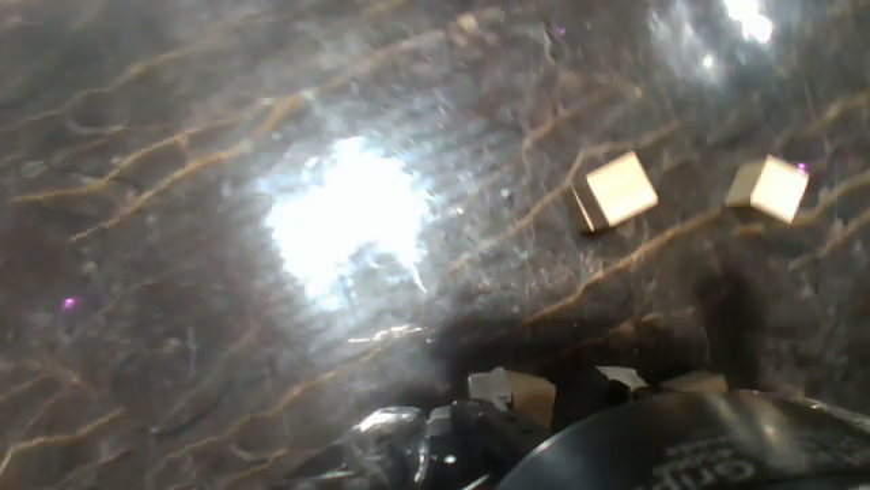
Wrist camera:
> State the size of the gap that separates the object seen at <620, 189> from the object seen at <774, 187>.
about 2.9 centimeters
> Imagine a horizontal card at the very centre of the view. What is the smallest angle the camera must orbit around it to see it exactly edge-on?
about 89°
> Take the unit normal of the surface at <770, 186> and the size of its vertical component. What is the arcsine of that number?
about 88°
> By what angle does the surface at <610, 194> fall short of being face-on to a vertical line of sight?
about 4°
